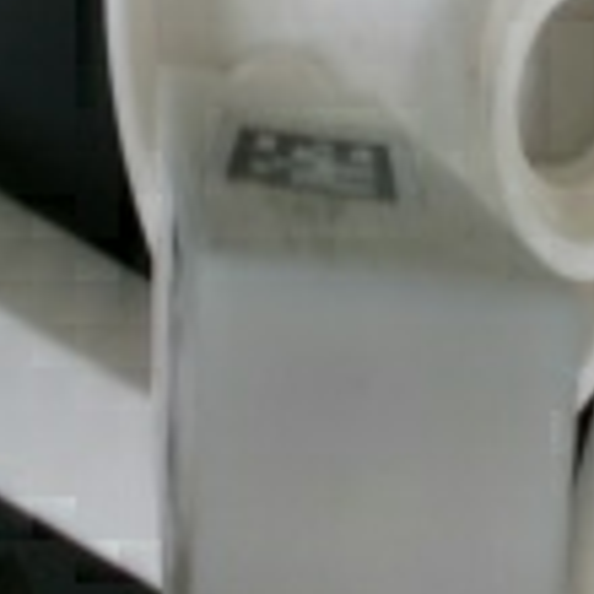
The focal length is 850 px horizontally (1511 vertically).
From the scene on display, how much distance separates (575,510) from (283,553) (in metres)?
0.10

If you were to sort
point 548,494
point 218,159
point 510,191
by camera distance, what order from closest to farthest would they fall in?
point 548,494 → point 218,159 → point 510,191

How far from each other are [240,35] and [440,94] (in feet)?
0.13

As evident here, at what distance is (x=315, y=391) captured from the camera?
79mm

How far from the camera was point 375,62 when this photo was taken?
0.545ft

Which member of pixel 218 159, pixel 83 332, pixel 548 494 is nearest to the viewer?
pixel 548 494

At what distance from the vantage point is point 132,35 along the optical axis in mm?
152

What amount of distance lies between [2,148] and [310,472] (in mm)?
127

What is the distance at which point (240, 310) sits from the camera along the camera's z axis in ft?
0.26

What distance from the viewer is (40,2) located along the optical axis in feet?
0.59

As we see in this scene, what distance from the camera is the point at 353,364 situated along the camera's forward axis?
3.07 inches

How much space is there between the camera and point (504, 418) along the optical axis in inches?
3.07

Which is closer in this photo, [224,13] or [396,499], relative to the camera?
[396,499]

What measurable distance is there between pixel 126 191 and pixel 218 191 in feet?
0.32

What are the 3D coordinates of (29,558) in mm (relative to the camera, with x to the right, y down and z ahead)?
(-61, 34, 203)

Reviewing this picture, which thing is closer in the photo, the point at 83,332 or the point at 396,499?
the point at 396,499

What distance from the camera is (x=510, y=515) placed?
0.08 meters

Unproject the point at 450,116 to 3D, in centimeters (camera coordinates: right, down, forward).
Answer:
(3.0, -2.0, 16.6)

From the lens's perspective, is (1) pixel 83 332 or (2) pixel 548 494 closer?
(2) pixel 548 494

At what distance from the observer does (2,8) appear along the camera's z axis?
0.593ft

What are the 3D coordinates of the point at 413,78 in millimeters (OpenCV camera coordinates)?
(23, -24, 166)
